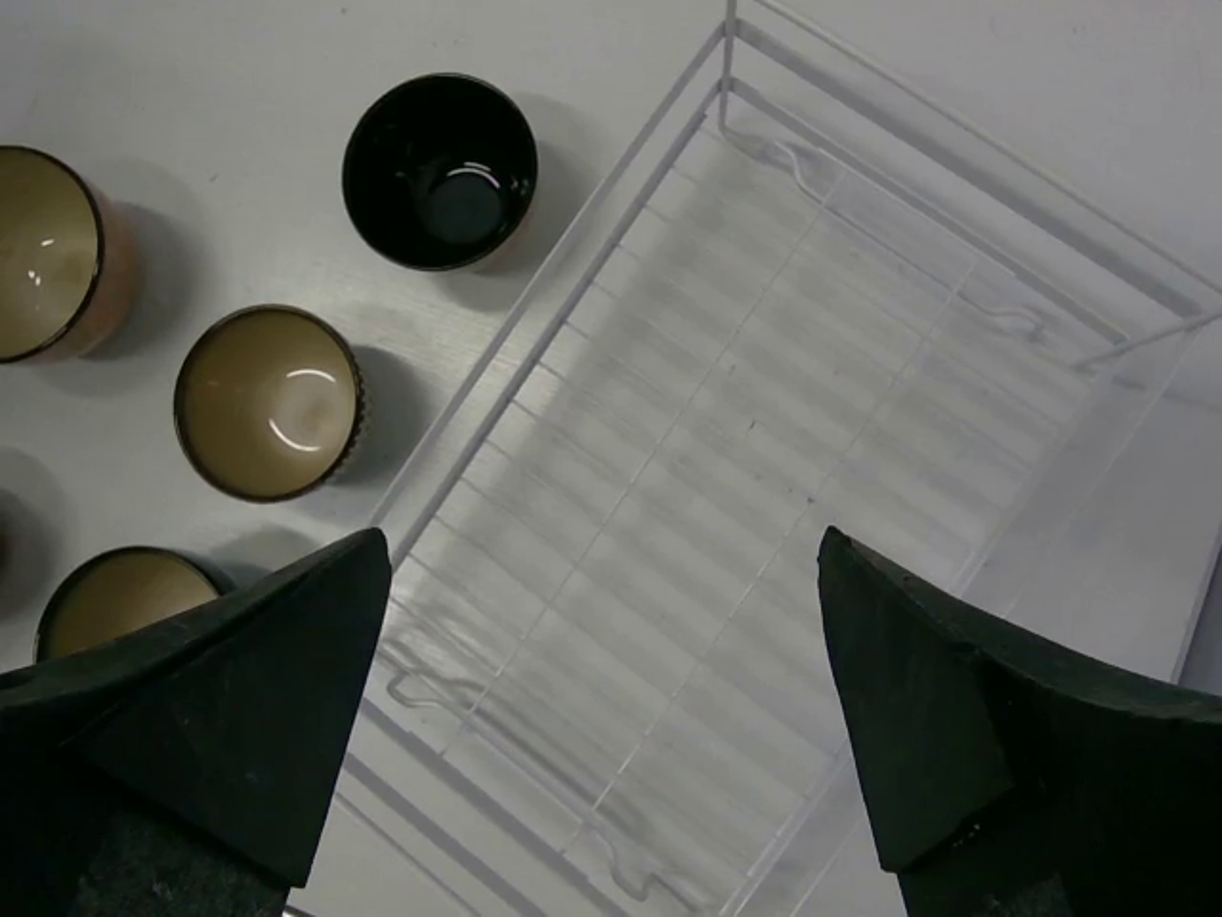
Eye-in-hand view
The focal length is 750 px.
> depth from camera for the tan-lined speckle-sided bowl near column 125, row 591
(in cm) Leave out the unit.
43.9
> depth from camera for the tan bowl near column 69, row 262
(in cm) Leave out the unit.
49.3
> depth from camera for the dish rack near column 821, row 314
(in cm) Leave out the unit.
44.9
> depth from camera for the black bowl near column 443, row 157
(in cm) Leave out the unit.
45.6
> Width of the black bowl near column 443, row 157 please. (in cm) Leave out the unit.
10.5
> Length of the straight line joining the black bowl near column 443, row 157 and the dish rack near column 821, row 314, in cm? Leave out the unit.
24.8
